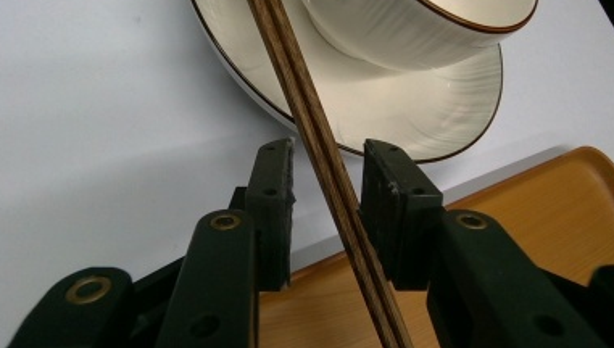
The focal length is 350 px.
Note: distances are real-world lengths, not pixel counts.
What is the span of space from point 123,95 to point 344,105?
0.316 feet

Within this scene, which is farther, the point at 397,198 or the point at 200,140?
the point at 200,140

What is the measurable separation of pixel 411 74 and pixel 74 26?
0.161m

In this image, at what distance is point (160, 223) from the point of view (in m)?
0.125

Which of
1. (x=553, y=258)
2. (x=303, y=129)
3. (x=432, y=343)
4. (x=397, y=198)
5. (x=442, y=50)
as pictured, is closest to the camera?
(x=397, y=198)

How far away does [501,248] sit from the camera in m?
0.064

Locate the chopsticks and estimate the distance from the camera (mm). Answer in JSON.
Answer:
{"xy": [318, 145], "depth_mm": 108}

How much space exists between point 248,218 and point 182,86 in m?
0.094

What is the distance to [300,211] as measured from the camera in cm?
15.2

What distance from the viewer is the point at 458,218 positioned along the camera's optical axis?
0.243 feet

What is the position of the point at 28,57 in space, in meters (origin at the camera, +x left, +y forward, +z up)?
(0.098, 0.121, 0.041)

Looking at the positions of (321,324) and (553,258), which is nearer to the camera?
(321,324)

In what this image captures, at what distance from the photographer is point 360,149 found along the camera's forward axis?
16.3 cm

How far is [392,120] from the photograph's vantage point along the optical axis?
180 millimetres

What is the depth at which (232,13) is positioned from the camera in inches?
5.73

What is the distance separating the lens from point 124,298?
0.057 metres

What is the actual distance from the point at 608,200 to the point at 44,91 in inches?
13.72

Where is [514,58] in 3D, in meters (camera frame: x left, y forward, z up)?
(-0.160, 0.267, 0.089)
